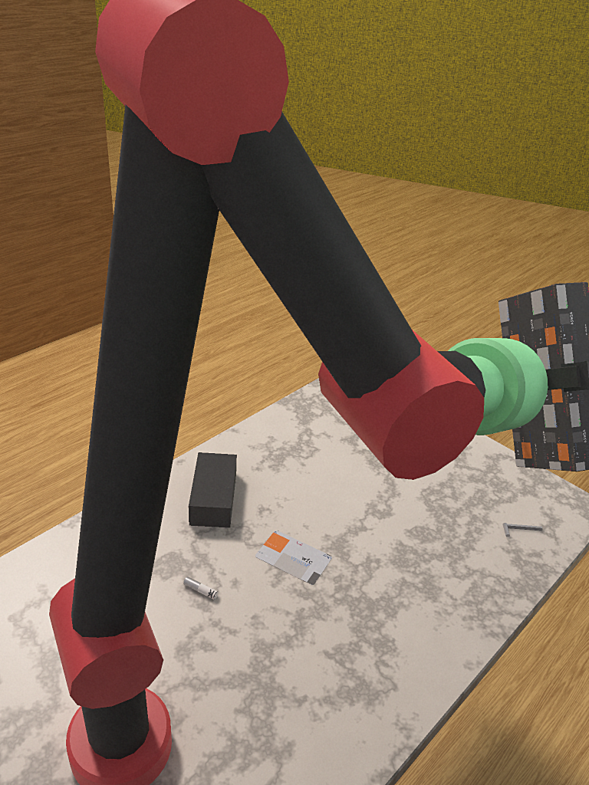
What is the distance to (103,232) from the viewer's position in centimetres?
249.9

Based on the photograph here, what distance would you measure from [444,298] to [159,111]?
2.818 meters

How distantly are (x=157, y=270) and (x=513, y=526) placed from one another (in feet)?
2.422

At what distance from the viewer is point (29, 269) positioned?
7.716ft

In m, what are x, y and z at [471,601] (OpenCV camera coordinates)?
(0.218, 0.258, 0.870)

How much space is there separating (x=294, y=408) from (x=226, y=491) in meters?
0.256

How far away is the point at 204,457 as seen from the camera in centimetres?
99.3

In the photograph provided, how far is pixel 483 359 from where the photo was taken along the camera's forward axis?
1.746ft

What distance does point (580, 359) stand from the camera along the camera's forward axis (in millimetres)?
634

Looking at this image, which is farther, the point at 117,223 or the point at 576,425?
the point at 576,425

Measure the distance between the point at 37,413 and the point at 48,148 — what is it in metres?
0.832

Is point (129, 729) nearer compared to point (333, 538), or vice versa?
point (129, 729)

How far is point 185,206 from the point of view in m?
0.373

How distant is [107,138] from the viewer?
14.633 ft

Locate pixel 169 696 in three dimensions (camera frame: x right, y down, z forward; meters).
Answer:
(-0.131, 0.321, 0.744)

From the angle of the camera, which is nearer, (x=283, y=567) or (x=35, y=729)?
(x=35, y=729)

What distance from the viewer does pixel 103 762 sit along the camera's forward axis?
0.651 m
